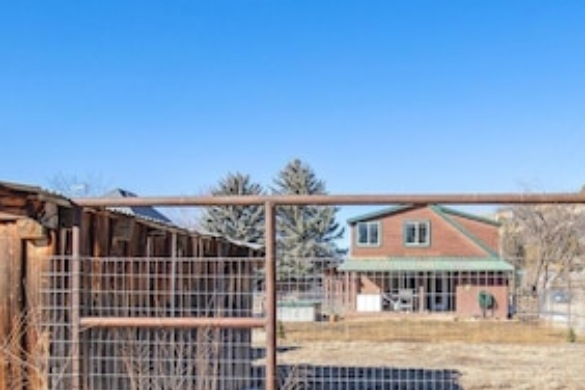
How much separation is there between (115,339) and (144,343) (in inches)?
19.4

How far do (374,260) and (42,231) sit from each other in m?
32.6

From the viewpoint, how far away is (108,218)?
665 cm

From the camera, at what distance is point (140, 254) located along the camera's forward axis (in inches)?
308

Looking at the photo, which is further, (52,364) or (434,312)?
(434,312)

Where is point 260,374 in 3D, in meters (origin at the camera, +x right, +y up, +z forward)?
(-0.55, -3.20, 12.54)

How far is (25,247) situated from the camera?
541cm

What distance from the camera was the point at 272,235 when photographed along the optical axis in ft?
16.3

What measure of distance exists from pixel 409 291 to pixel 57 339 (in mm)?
2897

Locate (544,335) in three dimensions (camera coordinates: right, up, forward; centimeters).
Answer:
(371, -206, 993)

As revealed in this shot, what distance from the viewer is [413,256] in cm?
3775

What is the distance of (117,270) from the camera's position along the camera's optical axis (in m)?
6.78

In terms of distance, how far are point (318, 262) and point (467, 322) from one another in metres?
2.37

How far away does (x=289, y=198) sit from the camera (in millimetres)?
4865

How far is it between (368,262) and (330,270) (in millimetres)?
29635

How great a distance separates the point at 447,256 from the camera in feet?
123

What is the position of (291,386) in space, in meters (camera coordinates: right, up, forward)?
(0.00, -1.63, 5.94)

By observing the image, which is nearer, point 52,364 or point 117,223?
point 52,364

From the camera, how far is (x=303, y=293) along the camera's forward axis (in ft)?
19.0

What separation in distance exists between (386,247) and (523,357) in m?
23.0
